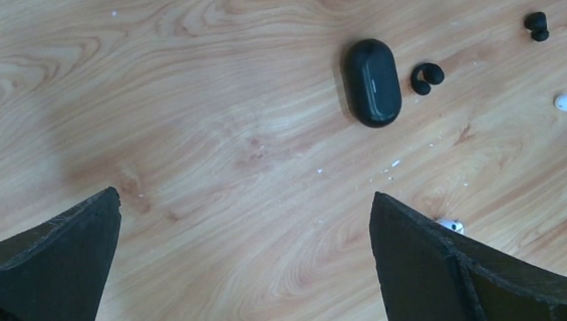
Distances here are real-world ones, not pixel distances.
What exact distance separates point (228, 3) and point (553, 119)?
0.34m

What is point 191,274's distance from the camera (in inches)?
12.11

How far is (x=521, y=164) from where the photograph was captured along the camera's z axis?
42.5cm

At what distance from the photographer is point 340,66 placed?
1.102 ft

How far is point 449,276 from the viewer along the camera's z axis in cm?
9.7

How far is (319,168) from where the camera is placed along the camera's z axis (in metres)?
0.34

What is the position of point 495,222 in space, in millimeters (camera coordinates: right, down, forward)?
(195, 57, 420)

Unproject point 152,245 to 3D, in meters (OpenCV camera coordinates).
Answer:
(-0.091, 0.058, 0.294)

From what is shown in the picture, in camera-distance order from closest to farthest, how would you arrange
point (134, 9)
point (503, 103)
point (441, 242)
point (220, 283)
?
1. point (441, 242)
2. point (134, 9)
3. point (220, 283)
4. point (503, 103)

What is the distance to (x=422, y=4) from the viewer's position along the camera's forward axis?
35.9cm

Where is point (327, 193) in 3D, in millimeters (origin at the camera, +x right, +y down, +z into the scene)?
(33, 25, 345)

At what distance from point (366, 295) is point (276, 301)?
8.2cm

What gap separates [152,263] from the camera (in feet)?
0.97

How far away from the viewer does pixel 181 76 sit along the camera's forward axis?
0.29m

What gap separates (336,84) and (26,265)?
0.923 ft

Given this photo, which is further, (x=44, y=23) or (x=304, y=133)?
(x=304, y=133)

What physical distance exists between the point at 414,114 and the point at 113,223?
11.32 inches

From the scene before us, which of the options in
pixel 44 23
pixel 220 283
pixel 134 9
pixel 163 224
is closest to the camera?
pixel 44 23

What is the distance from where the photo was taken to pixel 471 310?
8.9 centimetres

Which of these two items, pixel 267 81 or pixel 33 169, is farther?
pixel 267 81

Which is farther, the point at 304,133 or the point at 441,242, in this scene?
the point at 304,133

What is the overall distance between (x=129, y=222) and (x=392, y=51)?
0.24 meters

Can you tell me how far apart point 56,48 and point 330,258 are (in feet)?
0.82
